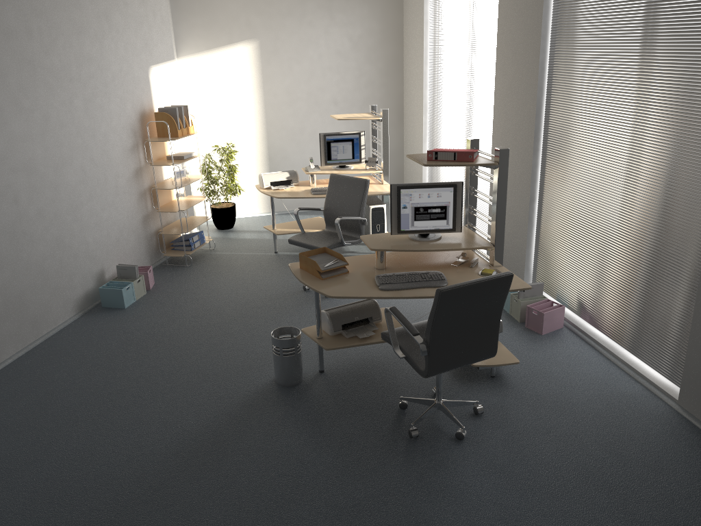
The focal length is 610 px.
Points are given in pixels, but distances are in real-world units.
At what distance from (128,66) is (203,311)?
262 centimetres

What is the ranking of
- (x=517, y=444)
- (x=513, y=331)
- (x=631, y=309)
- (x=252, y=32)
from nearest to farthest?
1. (x=517, y=444)
2. (x=631, y=309)
3. (x=513, y=331)
4. (x=252, y=32)

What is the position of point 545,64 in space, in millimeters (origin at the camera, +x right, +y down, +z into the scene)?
(1622, -1645, 5039)

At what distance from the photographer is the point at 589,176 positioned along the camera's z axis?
463 centimetres

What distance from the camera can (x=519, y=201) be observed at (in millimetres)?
5594

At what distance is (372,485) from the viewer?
330 cm

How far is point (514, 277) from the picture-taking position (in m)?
4.11

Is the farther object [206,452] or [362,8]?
[362,8]

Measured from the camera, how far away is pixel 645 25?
389cm

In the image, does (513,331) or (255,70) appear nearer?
(513,331)

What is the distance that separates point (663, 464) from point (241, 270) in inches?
173

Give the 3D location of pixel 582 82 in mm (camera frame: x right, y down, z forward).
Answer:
(1754, -1365, 4596)

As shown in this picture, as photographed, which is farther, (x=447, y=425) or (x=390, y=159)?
(x=390, y=159)

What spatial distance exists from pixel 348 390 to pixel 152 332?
194 cm

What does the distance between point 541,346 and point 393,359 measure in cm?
117

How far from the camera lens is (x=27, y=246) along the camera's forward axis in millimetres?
4893

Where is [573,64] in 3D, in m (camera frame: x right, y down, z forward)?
(1.72, -1.53, 4.68)

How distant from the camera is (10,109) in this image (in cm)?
465

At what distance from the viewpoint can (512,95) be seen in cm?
551

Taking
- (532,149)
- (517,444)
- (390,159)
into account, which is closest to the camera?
(517,444)

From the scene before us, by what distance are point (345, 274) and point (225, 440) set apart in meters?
1.35

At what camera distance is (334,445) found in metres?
3.64

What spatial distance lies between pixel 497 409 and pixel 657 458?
3.10 ft
